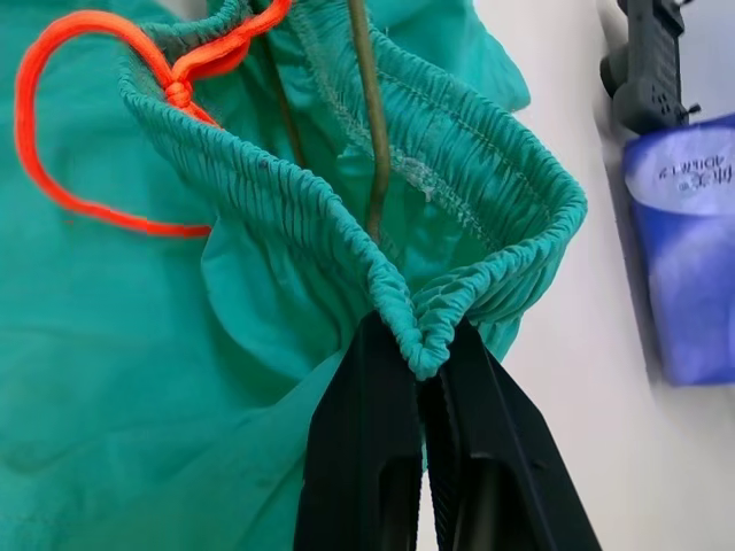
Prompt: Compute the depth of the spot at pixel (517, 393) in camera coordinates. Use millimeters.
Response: 68 millimeters

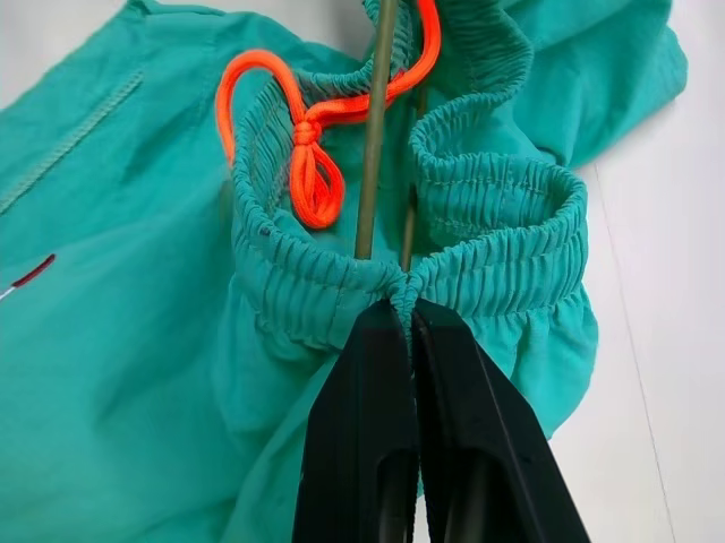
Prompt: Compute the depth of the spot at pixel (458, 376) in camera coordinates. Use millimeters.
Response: 69 millimeters

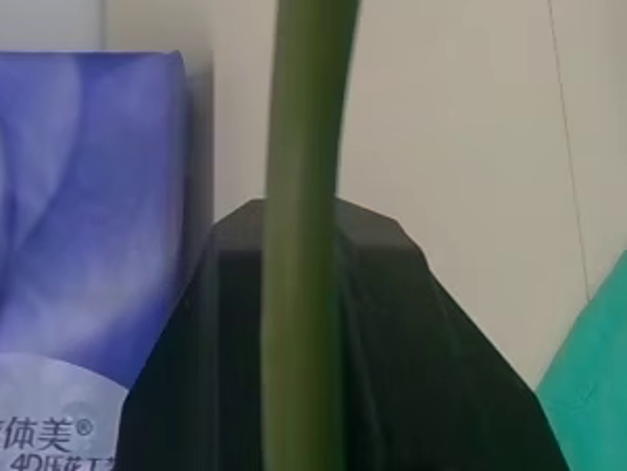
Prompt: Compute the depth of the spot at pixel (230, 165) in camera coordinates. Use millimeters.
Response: 397 millimeters

